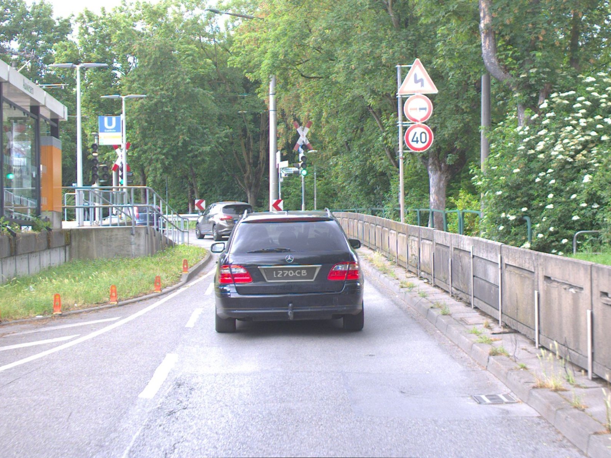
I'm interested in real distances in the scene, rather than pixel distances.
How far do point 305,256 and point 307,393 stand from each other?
12.4 ft

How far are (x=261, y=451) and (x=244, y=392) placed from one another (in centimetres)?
271

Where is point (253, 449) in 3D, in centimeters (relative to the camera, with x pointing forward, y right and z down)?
(840, -33, 140)

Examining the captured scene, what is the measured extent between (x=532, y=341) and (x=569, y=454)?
5.11 m

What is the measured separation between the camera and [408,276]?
23748mm

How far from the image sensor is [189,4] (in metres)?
75.2

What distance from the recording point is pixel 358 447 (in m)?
8.48

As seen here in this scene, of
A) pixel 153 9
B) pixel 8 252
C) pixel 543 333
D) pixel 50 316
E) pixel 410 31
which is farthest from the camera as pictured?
pixel 153 9

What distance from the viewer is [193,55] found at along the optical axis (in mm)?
71358

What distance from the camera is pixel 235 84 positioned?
77.3 metres

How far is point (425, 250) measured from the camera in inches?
929

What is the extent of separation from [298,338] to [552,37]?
14095 mm

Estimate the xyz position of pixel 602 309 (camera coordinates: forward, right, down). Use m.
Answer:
(10.22, 2.32, 0.63)

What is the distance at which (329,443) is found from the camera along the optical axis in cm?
861

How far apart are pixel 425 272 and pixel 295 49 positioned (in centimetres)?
2608

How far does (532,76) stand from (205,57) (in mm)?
45749

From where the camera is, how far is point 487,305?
1619cm

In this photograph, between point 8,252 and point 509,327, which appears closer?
point 509,327

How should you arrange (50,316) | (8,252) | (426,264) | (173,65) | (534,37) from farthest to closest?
(173,65) → (534,37) → (426,264) → (8,252) → (50,316)

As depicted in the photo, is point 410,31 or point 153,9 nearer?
point 410,31

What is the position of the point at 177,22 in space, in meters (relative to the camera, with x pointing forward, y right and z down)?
(72.14, -7.04, -11.33)

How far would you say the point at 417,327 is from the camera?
1620 cm
